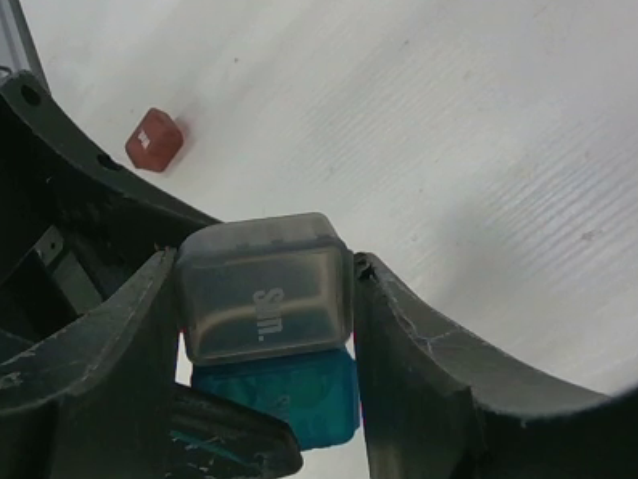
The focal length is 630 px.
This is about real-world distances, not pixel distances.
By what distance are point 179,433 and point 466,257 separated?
7.85 inches

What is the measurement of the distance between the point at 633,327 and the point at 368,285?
0.18 meters

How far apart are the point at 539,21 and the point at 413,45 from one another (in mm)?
66

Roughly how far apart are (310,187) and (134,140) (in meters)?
0.14

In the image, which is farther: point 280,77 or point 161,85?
point 161,85

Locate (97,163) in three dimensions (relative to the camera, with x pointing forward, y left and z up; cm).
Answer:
(19.3, 7.0, 2.4)

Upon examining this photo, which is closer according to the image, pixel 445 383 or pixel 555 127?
pixel 445 383

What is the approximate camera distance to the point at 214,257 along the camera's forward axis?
13.4 cm

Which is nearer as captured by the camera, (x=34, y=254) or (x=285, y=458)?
(x=285, y=458)

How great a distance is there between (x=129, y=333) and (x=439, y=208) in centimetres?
24.1

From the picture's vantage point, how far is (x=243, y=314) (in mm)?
138

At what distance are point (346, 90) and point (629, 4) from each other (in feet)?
0.48

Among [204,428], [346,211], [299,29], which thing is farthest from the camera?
[299,29]

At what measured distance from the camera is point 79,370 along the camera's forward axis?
0.08 metres

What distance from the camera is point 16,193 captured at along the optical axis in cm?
18.8

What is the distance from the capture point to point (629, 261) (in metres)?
0.27

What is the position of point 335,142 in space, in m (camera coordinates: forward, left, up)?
(0.359, -0.009, 0.056)

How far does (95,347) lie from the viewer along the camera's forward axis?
89 mm

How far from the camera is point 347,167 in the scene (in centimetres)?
35.2

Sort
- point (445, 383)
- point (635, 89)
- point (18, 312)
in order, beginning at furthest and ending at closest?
1. point (635, 89)
2. point (18, 312)
3. point (445, 383)

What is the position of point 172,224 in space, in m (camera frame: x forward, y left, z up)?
(0.192, 0.045, 0.005)

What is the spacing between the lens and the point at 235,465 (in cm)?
14.4

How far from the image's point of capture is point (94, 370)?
3.16 inches
